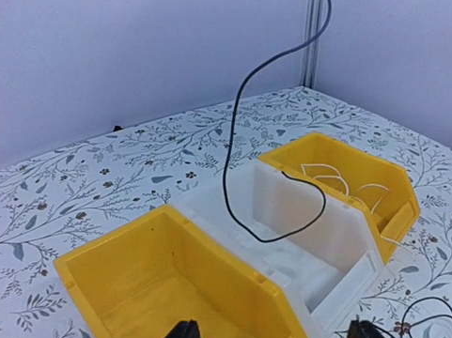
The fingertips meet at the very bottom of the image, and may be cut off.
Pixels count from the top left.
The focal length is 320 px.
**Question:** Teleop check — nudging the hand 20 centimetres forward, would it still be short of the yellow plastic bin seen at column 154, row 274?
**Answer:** Nope

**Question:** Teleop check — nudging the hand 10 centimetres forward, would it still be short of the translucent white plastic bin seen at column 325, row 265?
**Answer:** Yep

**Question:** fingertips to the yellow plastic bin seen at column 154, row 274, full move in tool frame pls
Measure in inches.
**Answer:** Left by 4.7 inches, then down by 5.0 inches, then forward by 6.2 inches

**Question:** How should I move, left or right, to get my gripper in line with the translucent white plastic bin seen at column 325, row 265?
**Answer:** Right

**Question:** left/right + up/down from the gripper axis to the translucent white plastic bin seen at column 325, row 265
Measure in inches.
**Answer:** Right by 2.2 inches, then down by 5.7 inches

